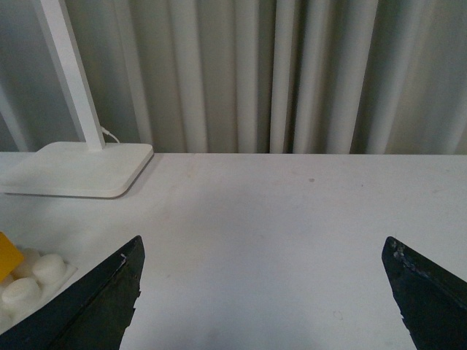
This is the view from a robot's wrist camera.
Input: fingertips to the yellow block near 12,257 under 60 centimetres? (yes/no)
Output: Yes
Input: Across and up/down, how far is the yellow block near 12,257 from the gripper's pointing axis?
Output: Left: 20.8 centimetres and down: 12.2 centimetres
